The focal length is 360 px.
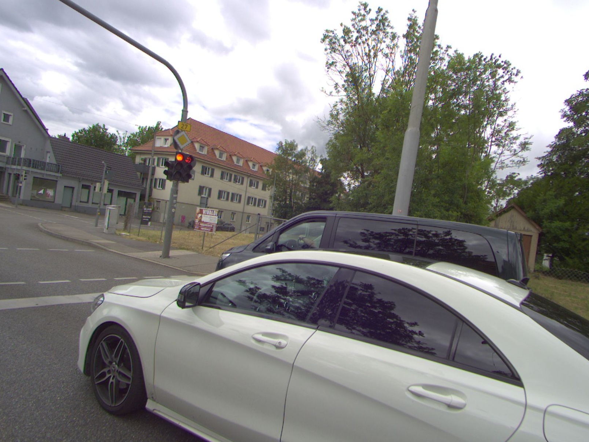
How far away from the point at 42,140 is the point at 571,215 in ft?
155

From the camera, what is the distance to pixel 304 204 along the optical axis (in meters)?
44.9

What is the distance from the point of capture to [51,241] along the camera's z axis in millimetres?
12953

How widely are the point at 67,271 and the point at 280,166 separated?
1424 inches

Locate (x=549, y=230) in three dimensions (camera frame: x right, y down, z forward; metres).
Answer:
(14.14, 0.49, 19.47)

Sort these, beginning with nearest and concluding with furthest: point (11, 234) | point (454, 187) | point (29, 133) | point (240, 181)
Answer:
1. point (454, 187)
2. point (11, 234)
3. point (29, 133)
4. point (240, 181)

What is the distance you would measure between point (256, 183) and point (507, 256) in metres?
60.2

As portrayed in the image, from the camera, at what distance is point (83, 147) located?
4238 cm

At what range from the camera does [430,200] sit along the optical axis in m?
10.3

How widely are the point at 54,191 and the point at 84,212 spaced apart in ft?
11.3

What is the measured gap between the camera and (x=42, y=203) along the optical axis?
3684cm

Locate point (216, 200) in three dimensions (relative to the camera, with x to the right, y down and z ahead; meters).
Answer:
(-11.74, -3.01, 55.62)

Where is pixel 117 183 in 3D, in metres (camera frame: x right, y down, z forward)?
(-20.14, -4.10, 42.78)

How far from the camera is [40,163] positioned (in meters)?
36.1

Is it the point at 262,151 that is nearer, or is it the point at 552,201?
the point at 552,201

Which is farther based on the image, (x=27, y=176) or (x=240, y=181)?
(x=240, y=181)

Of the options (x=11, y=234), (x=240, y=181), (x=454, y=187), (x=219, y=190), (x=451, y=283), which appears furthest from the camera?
(x=240, y=181)

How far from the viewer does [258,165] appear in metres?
65.4

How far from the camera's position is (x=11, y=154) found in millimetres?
37944

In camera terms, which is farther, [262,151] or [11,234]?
[262,151]

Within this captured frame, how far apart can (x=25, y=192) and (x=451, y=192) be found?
38.7 meters

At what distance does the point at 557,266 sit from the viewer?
20.1 m

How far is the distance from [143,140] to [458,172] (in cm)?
5866
